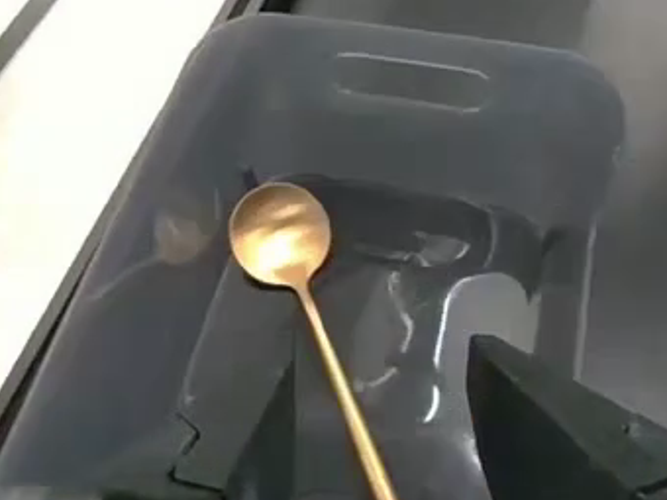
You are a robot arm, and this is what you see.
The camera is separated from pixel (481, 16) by 307 millimetres.
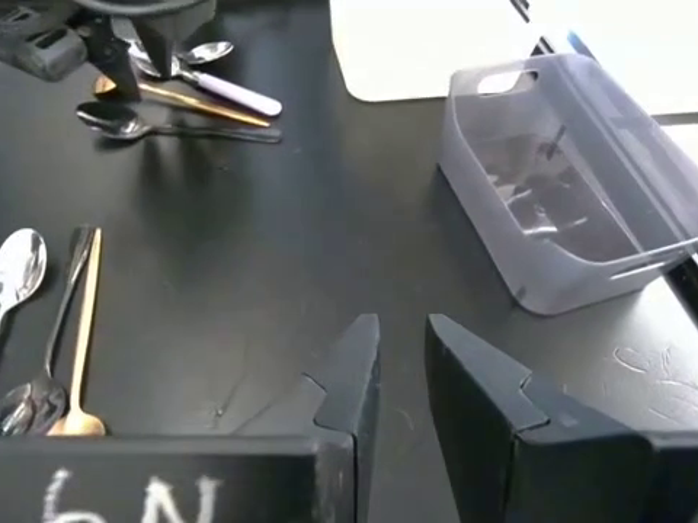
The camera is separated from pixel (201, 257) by 351 millimetres.
